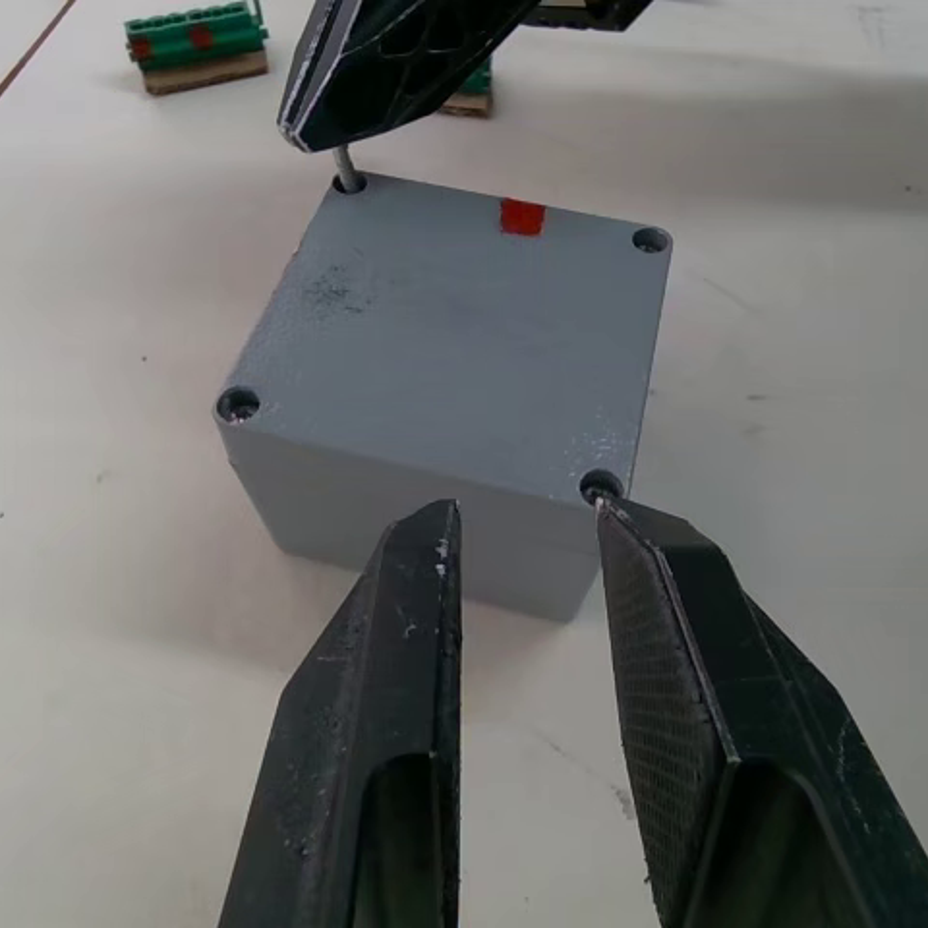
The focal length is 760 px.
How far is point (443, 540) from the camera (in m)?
0.08
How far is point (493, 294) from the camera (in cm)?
15.0
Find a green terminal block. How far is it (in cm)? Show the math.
Location: (200, 47)
Edge pixels: (131, 59), (268, 36)
Size in the image = sqrt((268 - 131)**2 + (59 - 36)**2) = 139 px
Physical size ~ 4.8 cm
Distance = focal length * physical size / size in the image = 760 * 4.8 / 139 = 26.2 cm
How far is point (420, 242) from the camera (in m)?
0.16
